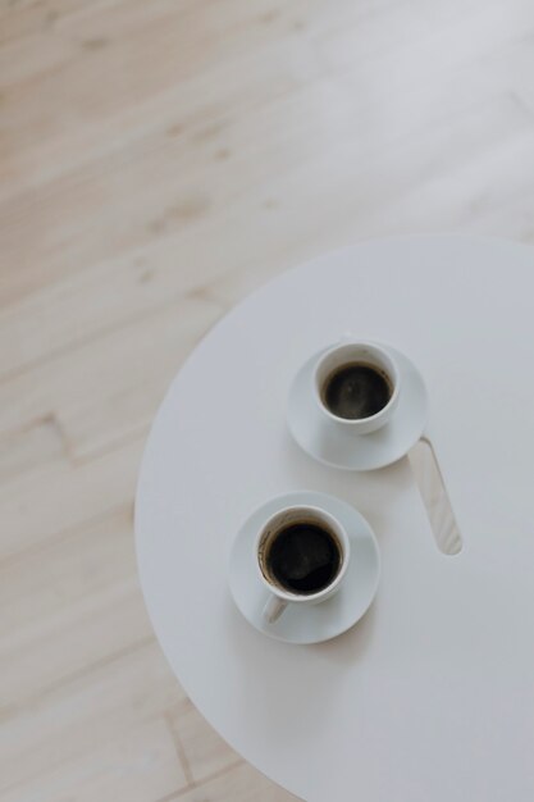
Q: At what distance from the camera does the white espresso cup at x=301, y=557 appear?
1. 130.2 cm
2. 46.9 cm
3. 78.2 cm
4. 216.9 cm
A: 1
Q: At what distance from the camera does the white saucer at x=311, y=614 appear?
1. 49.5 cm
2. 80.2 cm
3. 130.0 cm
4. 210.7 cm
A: 3
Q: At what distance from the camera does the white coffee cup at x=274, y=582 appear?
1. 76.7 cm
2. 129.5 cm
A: 2
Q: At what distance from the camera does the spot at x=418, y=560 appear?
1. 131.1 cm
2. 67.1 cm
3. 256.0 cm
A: 1
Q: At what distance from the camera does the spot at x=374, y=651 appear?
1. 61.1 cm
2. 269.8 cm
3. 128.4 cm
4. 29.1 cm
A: 3
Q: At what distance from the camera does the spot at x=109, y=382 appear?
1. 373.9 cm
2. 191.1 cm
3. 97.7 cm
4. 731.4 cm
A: 2
